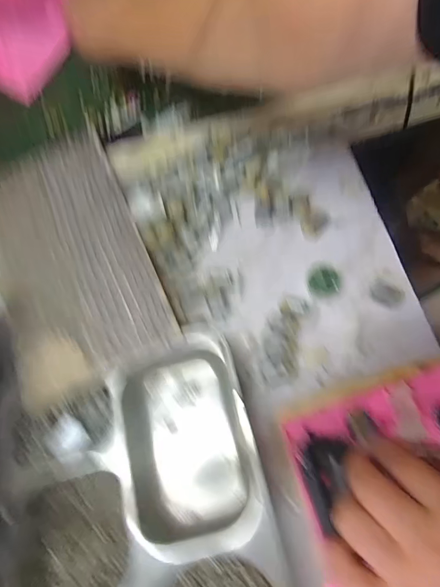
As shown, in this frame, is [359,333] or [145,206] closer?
[359,333]

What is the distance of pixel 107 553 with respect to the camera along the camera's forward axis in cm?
24.9

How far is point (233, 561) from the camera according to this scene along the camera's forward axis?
23.1 centimetres

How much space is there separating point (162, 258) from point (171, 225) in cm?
3.6

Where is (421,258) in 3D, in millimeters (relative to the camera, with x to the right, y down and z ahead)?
(547, -92, 892)

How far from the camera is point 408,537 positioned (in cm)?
15.5

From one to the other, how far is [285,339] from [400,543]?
0.190 metres

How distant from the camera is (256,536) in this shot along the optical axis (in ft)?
0.777

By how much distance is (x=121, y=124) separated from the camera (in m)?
0.488

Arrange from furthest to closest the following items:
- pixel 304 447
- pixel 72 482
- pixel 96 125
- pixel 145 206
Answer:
pixel 96 125, pixel 145 206, pixel 72 482, pixel 304 447

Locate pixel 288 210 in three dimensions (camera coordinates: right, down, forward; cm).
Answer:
(7.6, -8.8, 37.6)

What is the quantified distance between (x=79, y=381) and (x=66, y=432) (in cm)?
4.4

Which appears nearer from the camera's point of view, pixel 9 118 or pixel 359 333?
pixel 359 333

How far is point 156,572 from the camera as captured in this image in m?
0.237

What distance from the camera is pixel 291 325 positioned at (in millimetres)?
325

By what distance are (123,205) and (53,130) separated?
0.625 ft

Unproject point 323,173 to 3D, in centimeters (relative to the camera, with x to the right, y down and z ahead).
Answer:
(12.1, -13.7, 40.4)

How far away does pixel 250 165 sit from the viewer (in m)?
0.383

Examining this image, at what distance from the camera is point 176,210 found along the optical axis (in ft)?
1.234

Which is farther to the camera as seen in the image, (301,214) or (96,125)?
(96,125)

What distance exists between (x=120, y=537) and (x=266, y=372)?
0.181 m

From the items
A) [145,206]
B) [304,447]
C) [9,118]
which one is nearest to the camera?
[304,447]

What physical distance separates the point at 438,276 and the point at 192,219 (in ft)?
2.741
